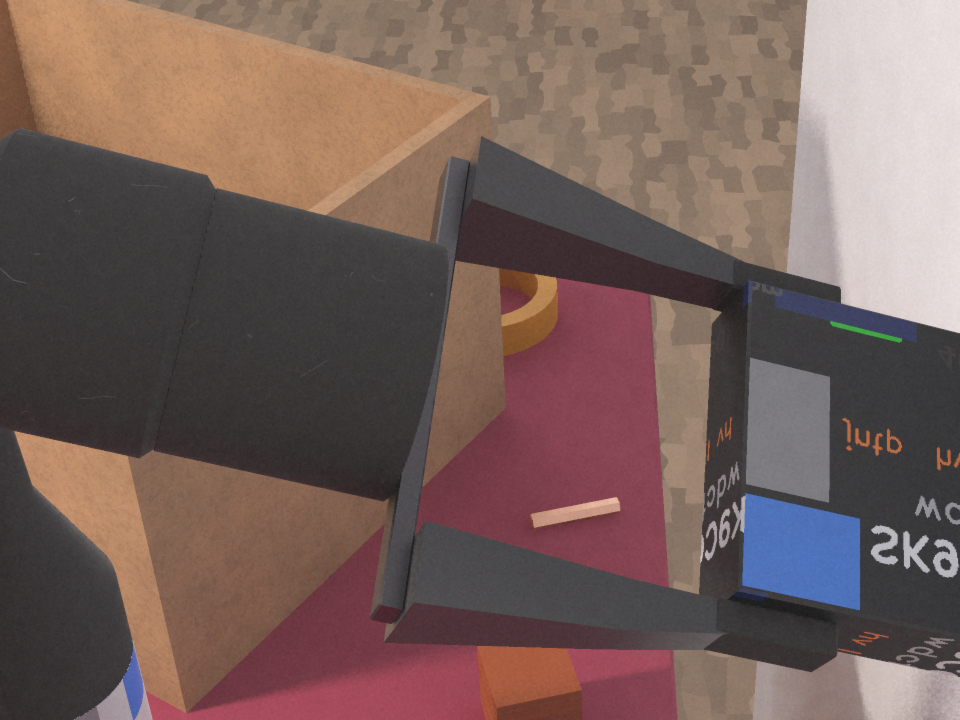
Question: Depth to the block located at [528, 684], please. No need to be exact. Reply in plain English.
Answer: I'd say 78cm.

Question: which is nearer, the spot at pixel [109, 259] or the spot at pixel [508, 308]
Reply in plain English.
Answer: The spot at pixel [109, 259] is in front.

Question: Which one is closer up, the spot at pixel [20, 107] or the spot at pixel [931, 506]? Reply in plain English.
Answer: Looks like the spot at pixel [931, 506].

